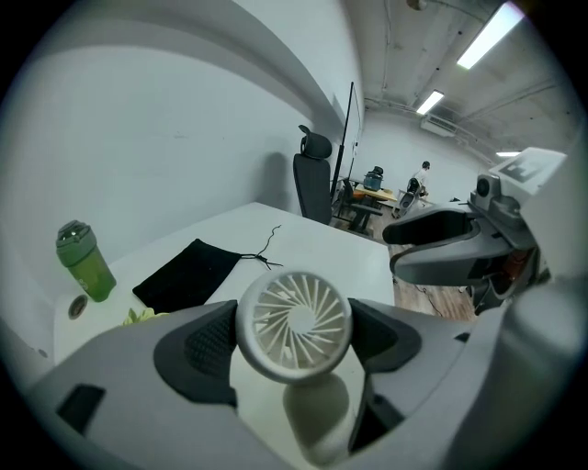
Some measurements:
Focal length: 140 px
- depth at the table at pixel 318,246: 392 millimeters
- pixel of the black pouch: 187,274
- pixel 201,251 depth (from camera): 292 millimeters
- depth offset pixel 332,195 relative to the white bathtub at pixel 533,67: no white bathtub in this image
